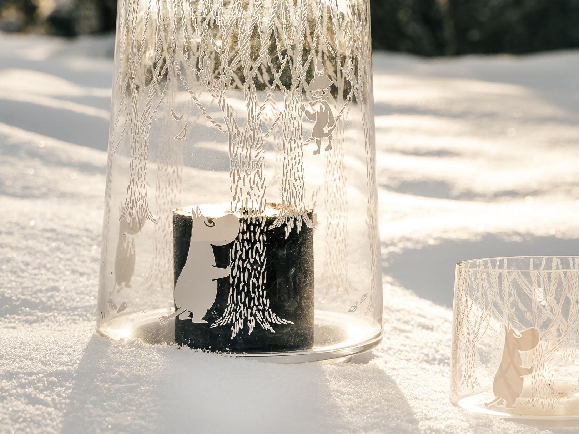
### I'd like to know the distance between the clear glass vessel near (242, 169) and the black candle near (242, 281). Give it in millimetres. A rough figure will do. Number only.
60

